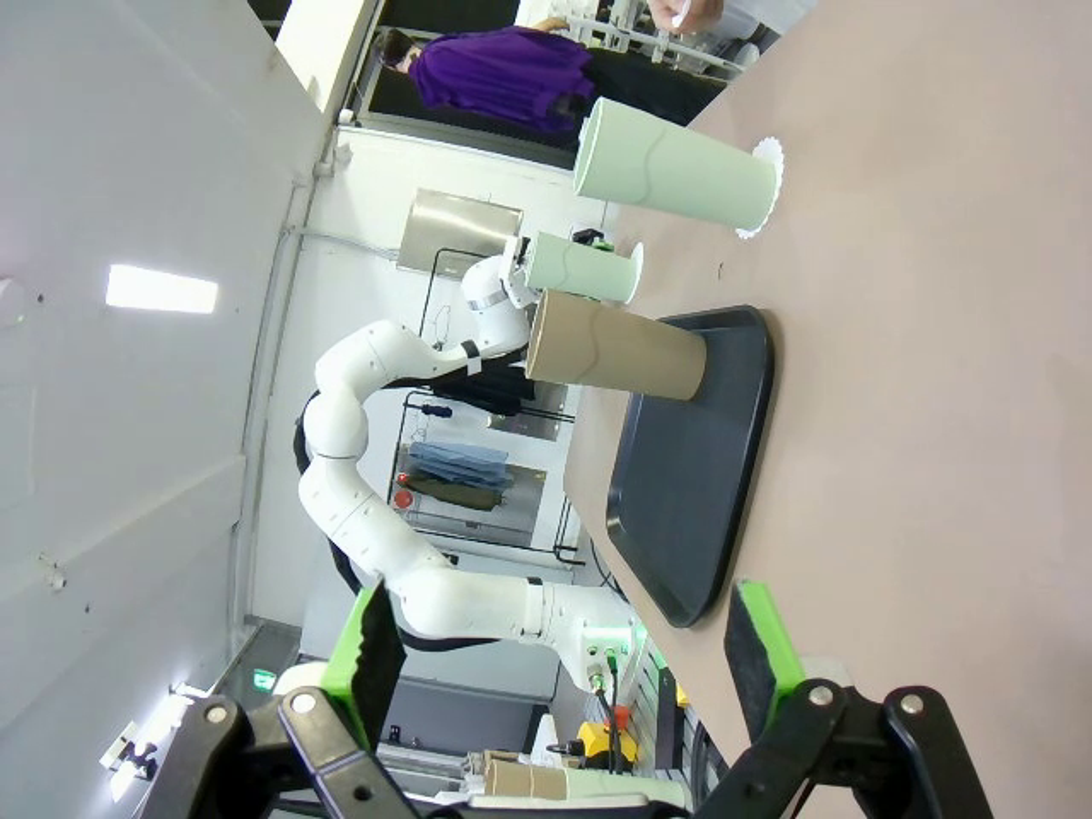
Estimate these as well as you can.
The real width of the tan cup at 586,342 is roughly 6.8 centimetres.
Along the camera's viewing axis, the tan cup at 586,342 is 53.1 centimetres out.
The real-world length of the tan cup at 586,342 comes to approximately 16.0 centimetres.
